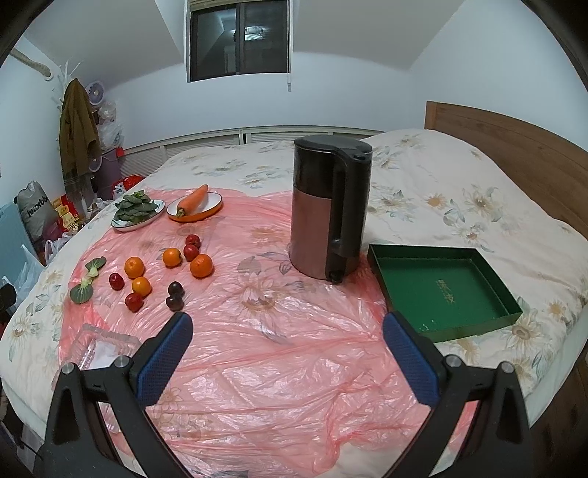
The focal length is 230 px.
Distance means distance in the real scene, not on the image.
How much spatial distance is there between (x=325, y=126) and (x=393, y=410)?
7.032 feet

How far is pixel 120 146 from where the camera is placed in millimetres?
1681

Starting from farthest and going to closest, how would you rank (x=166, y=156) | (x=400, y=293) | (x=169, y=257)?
(x=166, y=156)
(x=169, y=257)
(x=400, y=293)

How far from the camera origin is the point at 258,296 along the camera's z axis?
13.95 inches

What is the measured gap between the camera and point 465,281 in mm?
367

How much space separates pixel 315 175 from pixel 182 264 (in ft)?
1.028

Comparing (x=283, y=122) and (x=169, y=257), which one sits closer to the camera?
(x=169, y=257)

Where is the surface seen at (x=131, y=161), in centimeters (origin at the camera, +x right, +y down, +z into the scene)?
(-164.1, -89.0, 182.7)

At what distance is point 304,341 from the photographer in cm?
28.0

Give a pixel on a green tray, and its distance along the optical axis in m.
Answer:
(445, 290), 0.354 m

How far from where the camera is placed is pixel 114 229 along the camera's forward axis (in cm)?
54.1

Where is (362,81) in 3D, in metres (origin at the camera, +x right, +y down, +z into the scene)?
(0.695, -1.536, 1.601)

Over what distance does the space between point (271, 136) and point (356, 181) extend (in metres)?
1.913

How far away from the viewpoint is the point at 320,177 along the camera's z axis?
32.0 cm

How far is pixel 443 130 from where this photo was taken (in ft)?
4.062

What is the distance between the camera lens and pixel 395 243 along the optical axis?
0.482m

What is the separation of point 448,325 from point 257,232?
0.436 metres

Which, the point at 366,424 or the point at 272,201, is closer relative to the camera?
the point at 366,424
